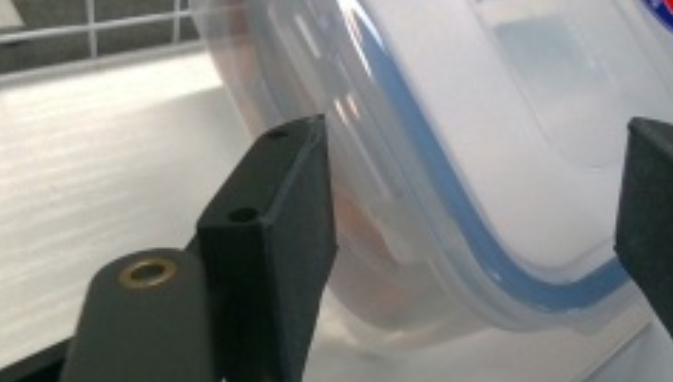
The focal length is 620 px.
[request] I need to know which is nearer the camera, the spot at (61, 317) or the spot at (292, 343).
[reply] spot at (292, 343)
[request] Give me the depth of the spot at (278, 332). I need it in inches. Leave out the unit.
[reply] 3.3
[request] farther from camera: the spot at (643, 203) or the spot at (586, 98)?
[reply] spot at (586, 98)
